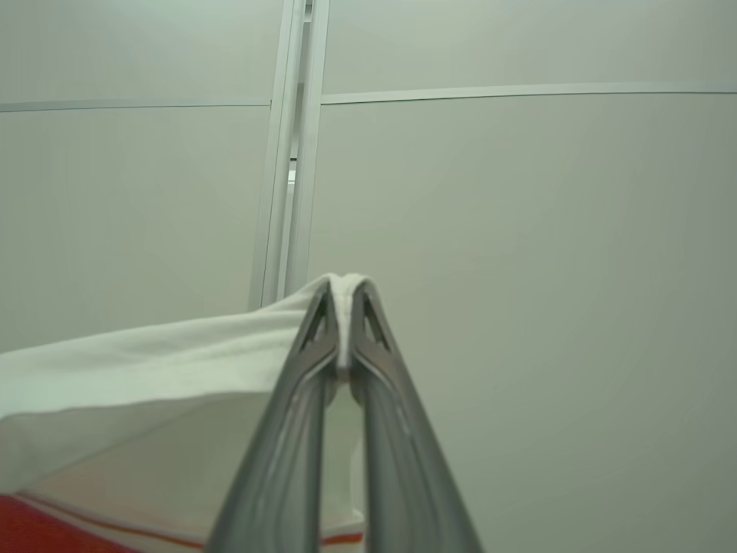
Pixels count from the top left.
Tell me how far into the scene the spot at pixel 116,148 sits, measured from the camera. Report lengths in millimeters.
647 millimeters
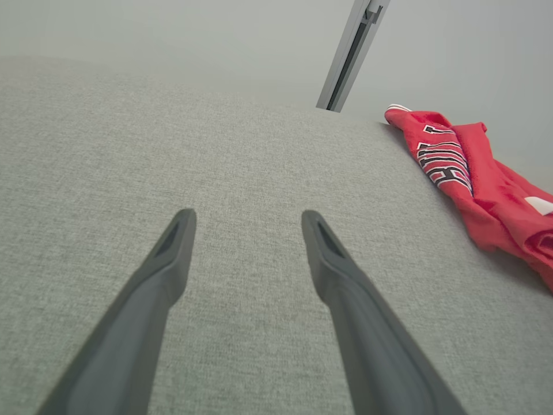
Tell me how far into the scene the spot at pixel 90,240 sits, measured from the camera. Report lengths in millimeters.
155 millimeters
